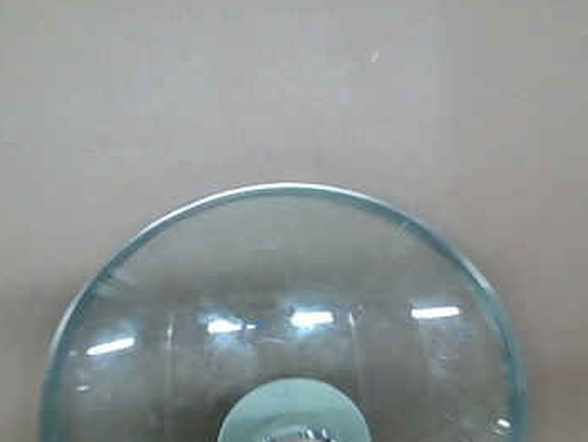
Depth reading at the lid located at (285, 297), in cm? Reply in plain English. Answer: The lid located at (285, 297) lies at roughly 31.3 centimetres from the camera.
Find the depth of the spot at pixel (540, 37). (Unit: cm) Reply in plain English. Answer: The range from the camera to the spot at pixel (540, 37) is 32.0 centimetres.
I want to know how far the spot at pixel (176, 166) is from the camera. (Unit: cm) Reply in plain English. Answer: The distance between the lens and the spot at pixel (176, 166) is 30.6 centimetres.
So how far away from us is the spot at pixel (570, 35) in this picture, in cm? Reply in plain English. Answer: In camera coordinates, the spot at pixel (570, 35) has a depth of 32.1 centimetres.
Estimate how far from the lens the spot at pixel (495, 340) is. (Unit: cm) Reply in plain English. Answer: The distance between the lens and the spot at pixel (495, 340) is 32.4 centimetres.
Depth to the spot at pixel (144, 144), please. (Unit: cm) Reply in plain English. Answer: The camera's distance to the spot at pixel (144, 144) comes out to 30.4 centimetres.
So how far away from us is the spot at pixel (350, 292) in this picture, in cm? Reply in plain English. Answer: The distance between the lens and the spot at pixel (350, 292) is 31.6 centimetres.
